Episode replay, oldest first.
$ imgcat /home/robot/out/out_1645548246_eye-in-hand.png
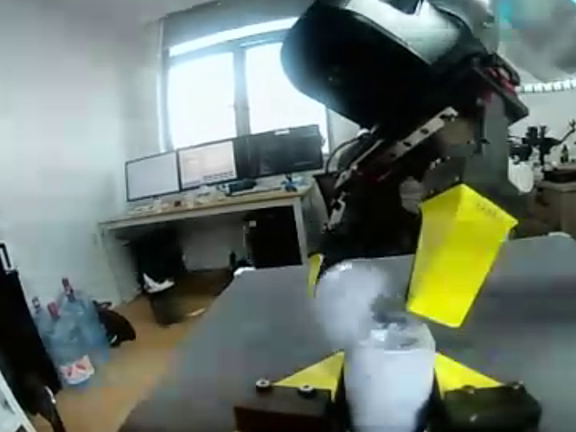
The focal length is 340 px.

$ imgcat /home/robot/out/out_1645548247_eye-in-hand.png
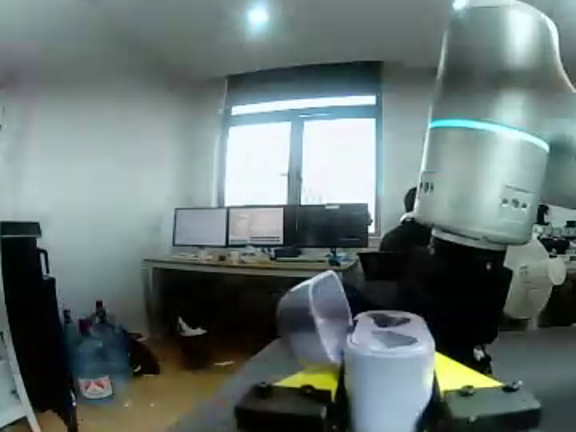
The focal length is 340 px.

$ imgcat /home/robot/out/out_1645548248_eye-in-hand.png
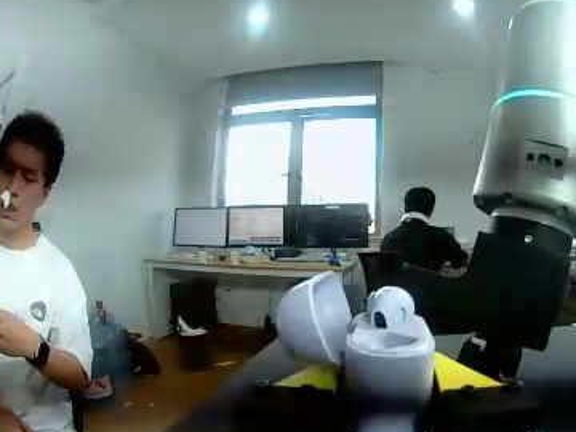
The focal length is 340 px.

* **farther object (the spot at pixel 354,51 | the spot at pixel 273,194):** The spot at pixel 273,194
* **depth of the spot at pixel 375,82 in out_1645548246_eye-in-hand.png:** 16.2 centimeters
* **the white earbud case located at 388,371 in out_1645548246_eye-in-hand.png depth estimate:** 8.0 centimeters
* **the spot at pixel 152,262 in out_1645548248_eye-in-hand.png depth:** 268.6 centimeters
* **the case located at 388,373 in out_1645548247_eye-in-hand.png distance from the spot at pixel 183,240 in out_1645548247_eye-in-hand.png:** 303.8 centimeters
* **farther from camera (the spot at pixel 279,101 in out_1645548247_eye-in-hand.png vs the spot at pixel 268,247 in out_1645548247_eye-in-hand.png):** The spot at pixel 279,101 in out_1645548247_eye-in-hand.png
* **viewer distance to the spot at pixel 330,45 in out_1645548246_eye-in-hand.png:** 15.5 centimeters
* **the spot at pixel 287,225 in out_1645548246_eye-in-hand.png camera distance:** 232.4 centimeters
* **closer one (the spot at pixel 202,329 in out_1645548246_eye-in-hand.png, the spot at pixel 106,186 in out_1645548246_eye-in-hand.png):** The spot at pixel 202,329 in out_1645548246_eye-in-hand.png
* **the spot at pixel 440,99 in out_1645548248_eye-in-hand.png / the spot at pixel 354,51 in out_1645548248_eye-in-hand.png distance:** 90.5 centimeters
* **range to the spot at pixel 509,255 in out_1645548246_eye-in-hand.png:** 50.0 centimeters
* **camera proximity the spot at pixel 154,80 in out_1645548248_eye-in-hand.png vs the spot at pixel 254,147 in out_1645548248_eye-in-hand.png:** The spot at pixel 154,80 in out_1645548248_eye-in-hand.png
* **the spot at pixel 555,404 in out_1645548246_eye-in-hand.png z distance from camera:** 17.4 centimeters
